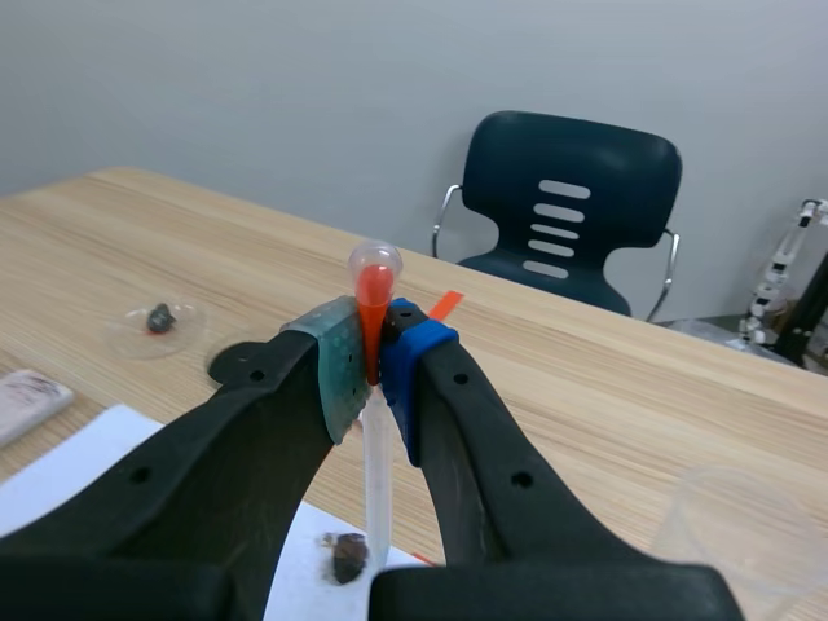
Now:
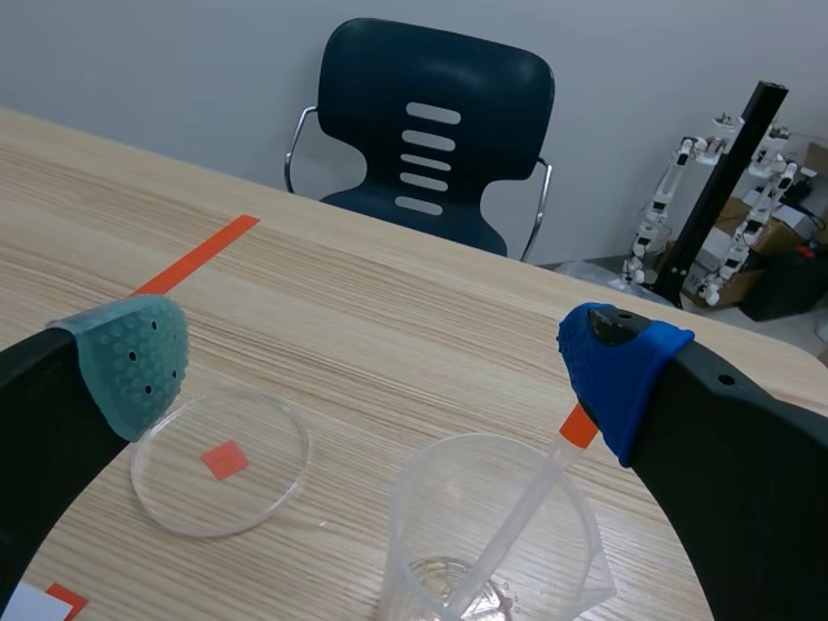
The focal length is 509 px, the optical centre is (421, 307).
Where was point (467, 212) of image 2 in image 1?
[591, 275]
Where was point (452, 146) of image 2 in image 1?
[581, 218]
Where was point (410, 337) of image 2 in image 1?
[603, 393]
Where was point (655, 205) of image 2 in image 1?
[774, 265]
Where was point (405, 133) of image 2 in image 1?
[537, 207]
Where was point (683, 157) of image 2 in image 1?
[806, 219]
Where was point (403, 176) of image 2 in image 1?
[531, 243]
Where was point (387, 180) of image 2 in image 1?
[516, 246]
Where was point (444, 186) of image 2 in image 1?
[570, 252]
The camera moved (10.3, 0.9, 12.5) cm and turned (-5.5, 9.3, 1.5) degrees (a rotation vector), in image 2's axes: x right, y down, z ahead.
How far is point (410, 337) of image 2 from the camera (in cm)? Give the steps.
Same point in image 1: (603, 393)
Lens distortion: small
With the camera's turn undone = (603, 393) rotated by (5.5, -9.3, -1.5) degrees = (514, 337)
Disparity in x = 514 - 410 = 104 px
Pixels from centre = 514 - 421 = 93 px
Depth = (focal length × move right - pixels from centre × move ahead) / disparity = (509 × 10.3 - 93 × 12.5) / 104 = (5242.7 - 1162.5) / 104 = 4080.2 / 104 = 39.2 cm
